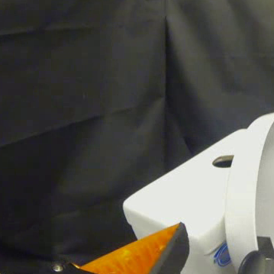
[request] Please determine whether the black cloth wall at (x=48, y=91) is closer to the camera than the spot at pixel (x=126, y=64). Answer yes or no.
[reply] Yes
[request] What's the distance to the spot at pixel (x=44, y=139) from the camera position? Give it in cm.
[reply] Its depth is about 93.4 centimetres.
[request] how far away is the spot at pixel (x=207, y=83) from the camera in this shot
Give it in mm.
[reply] I'd estimate 1099 millimetres.
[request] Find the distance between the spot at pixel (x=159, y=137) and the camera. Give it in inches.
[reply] Somewhere near 50.6 inches.
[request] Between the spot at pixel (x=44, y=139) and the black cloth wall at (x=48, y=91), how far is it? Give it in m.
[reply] Roughly 0.206 metres in a straight line.
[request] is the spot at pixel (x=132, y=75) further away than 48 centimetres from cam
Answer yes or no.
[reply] Yes
